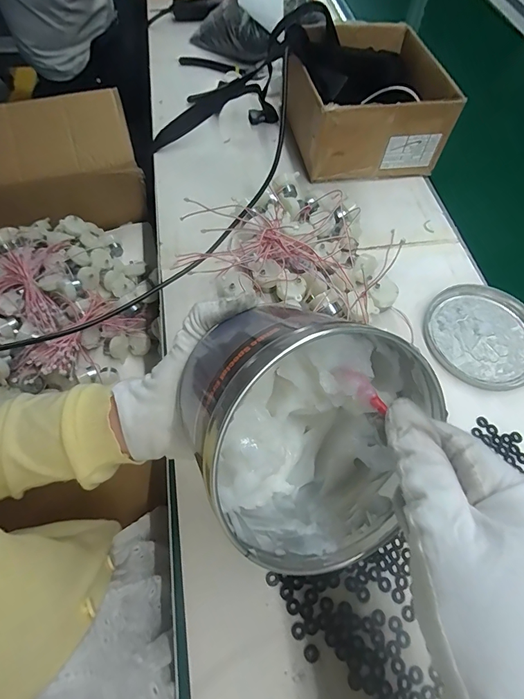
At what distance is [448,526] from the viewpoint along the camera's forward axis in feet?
0.495

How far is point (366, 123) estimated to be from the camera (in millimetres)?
471

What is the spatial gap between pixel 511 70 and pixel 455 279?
1.109m

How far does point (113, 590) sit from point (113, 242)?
0.502 meters

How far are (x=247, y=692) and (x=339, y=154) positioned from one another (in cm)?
55.7

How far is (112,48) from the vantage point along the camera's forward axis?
93.3 cm

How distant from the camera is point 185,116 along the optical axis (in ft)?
1.754

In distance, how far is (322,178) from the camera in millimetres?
530

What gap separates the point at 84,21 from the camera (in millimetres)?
915

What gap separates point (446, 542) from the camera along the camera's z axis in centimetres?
14.8

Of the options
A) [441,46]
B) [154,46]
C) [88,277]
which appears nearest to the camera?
[88,277]

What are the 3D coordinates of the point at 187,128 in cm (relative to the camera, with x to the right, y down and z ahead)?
(-10.1, -30.4, 53.6)

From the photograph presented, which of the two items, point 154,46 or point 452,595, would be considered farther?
point 154,46

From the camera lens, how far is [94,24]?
0.928 metres

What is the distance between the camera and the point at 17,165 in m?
0.579

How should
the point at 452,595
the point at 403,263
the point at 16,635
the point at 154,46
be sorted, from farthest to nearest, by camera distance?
the point at 154,46
the point at 403,263
the point at 16,635
the point at 452,595

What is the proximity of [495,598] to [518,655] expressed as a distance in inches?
0.71

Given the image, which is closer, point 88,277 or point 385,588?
point 385,588

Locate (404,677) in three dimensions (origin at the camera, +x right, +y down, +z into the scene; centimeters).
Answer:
(10.3, 23.7, 27.5)

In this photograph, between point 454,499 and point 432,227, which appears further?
point 432,227

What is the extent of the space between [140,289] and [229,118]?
30.0 centimetres

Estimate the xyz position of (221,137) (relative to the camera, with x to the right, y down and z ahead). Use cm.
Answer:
(-5.8, -31.1, 57.1)

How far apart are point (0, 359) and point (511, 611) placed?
0.564 metres
